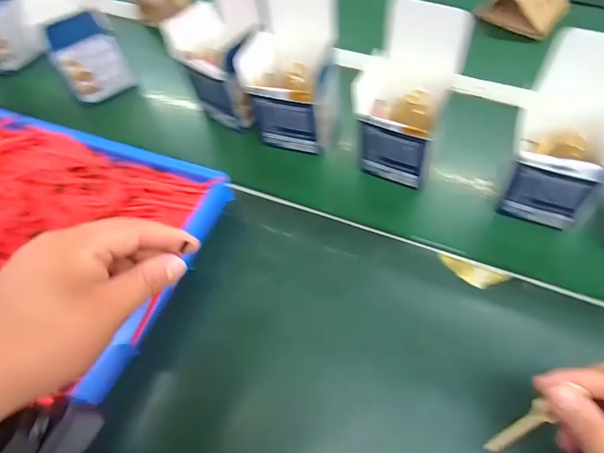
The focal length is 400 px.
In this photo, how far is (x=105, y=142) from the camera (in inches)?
19.71

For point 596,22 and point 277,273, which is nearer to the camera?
point 277,273

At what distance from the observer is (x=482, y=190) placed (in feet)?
1.503

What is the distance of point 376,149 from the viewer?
1.486ft

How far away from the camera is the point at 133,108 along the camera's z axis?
64.3cm

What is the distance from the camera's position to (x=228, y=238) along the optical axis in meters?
0.461

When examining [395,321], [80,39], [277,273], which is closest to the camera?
[395,321]

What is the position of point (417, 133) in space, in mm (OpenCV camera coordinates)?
(119, -95, 394)

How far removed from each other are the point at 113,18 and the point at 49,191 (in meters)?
0.389

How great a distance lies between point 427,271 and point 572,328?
0.471 ft

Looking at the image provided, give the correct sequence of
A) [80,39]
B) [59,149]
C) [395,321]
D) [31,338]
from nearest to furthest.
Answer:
[31,338] → [395,321] → [59,149] → [80,39]

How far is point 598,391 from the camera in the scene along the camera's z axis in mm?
248

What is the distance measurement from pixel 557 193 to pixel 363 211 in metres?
0.230

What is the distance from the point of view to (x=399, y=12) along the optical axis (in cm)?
38.3

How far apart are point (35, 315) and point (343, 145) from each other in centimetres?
37.2

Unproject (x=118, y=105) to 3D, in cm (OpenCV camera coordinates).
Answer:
(-27.4, -18.8, 64.1)

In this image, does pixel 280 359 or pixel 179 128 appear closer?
pixel 280 359

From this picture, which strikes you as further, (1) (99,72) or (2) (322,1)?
(1) (99,72)

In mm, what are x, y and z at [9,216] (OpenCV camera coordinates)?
(-298, -13, 463)

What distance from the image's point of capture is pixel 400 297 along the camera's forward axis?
41.2 cm

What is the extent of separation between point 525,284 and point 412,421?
0.171 meters

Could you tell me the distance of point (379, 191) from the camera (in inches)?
19.93

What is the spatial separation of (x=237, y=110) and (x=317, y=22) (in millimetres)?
151
